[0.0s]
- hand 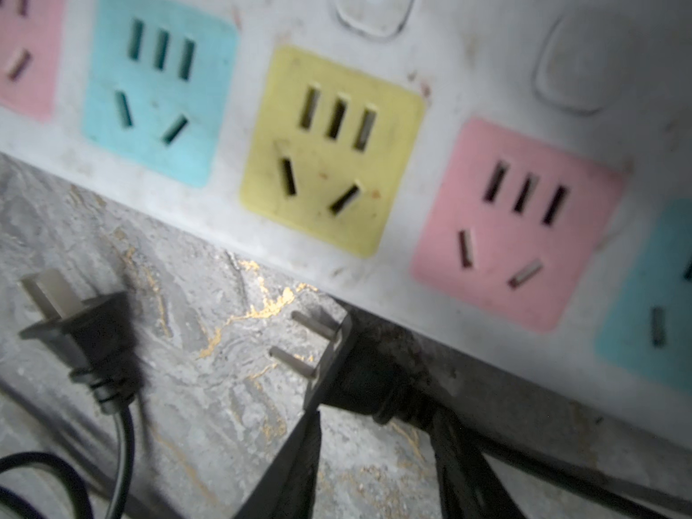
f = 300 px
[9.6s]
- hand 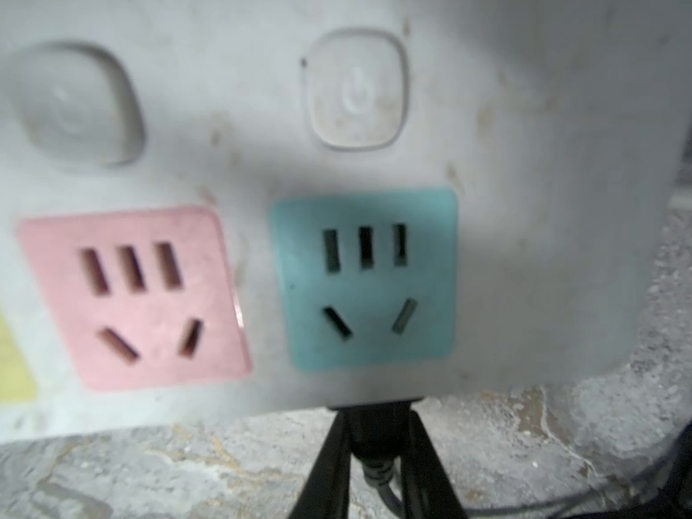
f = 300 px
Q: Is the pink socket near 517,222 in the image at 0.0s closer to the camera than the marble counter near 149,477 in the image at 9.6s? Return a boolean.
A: True
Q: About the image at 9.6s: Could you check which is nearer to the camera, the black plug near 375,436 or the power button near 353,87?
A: The power button
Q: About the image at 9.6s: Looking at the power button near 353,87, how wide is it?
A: 0.018 m
